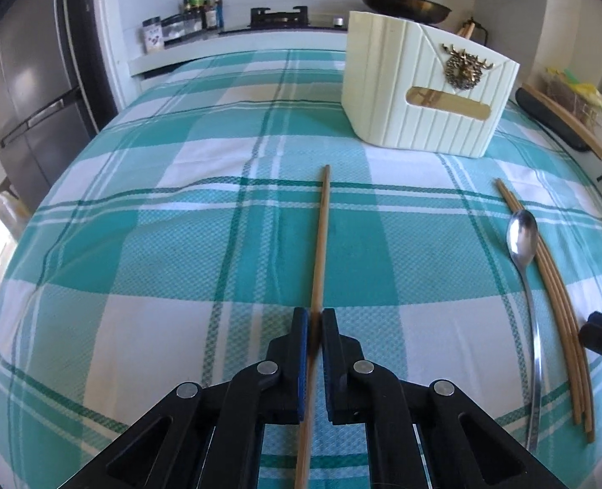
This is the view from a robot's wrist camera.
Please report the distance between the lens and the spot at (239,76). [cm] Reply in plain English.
In this image, the depth of the spot at (239,76) is roughly 37.4cm.

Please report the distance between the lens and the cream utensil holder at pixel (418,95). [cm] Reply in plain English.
In this image, the depth of the cream utensil holder at pixel (418,95) is roughly 17.7cm.

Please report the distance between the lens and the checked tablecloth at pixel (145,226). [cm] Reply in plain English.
In this image, the depth of the checked tablecloth at pixel (145,226) is roughly 16.2cm.

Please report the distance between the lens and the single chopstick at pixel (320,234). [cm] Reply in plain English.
In this image, the depth of the single chopstick at pixel (320,234) is roughly 15.6cm.

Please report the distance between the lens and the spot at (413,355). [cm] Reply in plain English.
In this image, the depth of the spot at (413,355) is roughly 11.3cm.

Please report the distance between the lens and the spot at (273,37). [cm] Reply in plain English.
In this image, the depth of the spot at (273,37) is roughly 46.8cm.

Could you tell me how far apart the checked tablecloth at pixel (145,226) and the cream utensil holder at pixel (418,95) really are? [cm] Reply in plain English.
Measured point to point, the checked tablecloth at pixel (145,226) and the cream utensil holder at pixel (418,95) are 23.9cm apart.

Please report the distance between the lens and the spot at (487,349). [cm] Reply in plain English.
The spot at (487,349) has a depth from the camera of 10.9cm.

